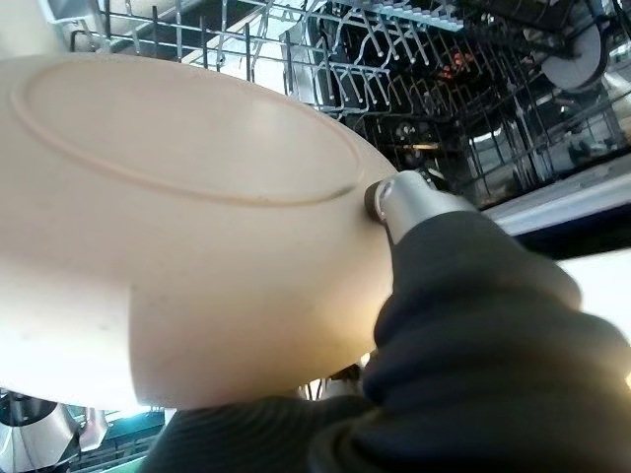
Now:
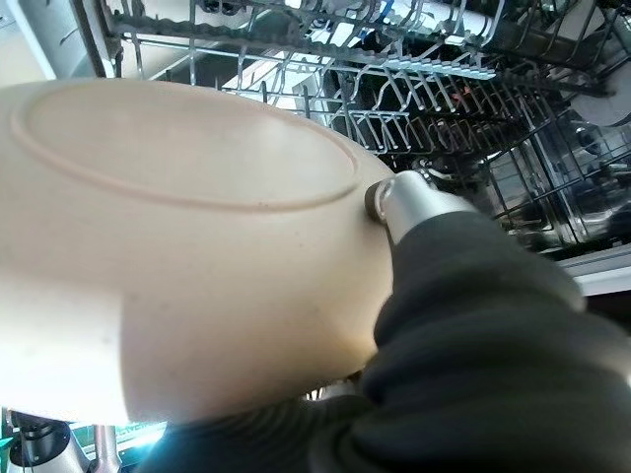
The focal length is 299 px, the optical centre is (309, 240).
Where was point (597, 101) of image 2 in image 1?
[565, 64]
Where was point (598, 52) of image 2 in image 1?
[567, 15]
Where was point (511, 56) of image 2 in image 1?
[484, 13]
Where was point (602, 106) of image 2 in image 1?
[570, 69]
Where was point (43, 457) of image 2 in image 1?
[32, 418]
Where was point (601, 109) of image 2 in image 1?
[569, 72]
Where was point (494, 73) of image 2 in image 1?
[462, 24]
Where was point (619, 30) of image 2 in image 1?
out of view
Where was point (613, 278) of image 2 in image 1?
[550, 209]
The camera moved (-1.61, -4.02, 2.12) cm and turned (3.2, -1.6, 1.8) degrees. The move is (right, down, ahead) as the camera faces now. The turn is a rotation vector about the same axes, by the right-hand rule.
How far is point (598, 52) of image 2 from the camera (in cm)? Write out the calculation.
Same point in image 1: (567, 15)
Lens distortion: small
With the camera's turn undone = (567, 15) rotated by (-3.2, 1.6, -1.8) degrees = (564, 27)
Disparity in x = 564 - 598 = -34 px
Pixels from centre = 564 - 309 = 255 px
Depth = (focal length · move right - pixels from centre · move ahead) / disparity = (299 · (-1.61) - 255 · 2.12) / (-34) = (-481.39 - 540.6) / (-34) = -1021.99 / (-34) = 30.1 cm
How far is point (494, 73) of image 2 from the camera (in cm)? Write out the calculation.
Same point in image 1: (462, 24)
Lens distortion: small
With the camera's turn undone = (462, 24) rotated by (-3.2, 1.6, -1.8) degrees = (460, 41)
Disparity in x = 460 - 494 = -34 px
Pixels from centre = 460 - 309 = 151 px
Depth = (focal length · move right - pixels from centre · move ahead) / disparity = (299 · (-1.61) - 151 · 2.12) / (-34) = (-481.39 - 320.12) / (-34) = -801.51 / (-34) = 23.6 cm
